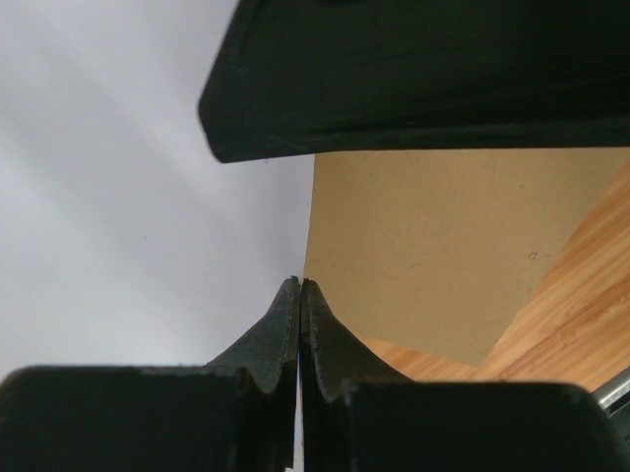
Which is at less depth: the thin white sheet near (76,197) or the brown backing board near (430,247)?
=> It's the thin white sheet.
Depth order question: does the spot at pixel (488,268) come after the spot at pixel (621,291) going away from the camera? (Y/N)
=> N
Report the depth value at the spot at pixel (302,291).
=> It's about 129 mm away.
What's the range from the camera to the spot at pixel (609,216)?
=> 275 mm or so.
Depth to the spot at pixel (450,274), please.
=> Approximately 251 mm.
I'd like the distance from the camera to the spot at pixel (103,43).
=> I'd estimate 184 mm.
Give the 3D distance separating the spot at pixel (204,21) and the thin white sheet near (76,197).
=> It comes to 106 mm.
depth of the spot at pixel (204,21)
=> It's 183 mm away.
